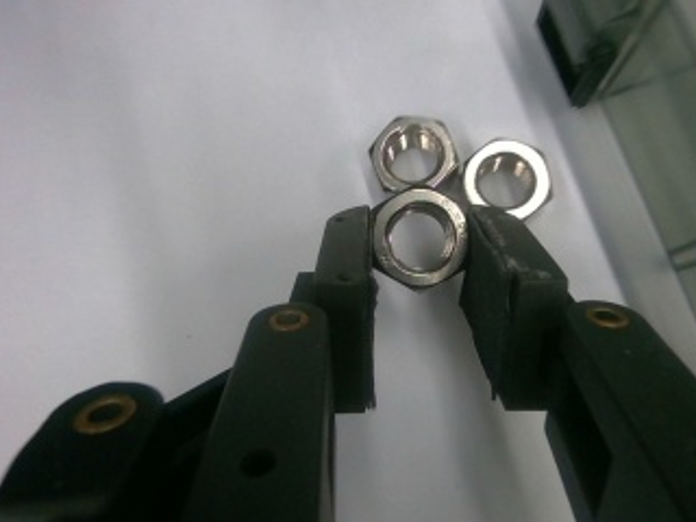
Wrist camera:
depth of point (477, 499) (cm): 11.2
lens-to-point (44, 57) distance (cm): 15.6
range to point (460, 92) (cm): 13.0
